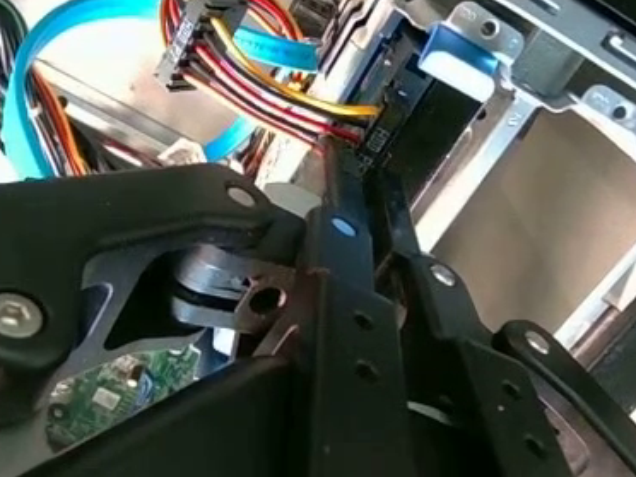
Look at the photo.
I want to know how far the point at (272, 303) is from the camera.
Its depth is about 4.5 inches.
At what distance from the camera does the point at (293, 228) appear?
4.7 inches.
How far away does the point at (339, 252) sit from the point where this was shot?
Maybe 4.4 inches.
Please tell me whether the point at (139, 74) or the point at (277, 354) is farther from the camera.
I'd go with the point at (139, 74).
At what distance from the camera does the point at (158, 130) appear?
Looks like 12.7 inches.
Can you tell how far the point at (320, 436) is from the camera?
Maybe 2.8 inches.
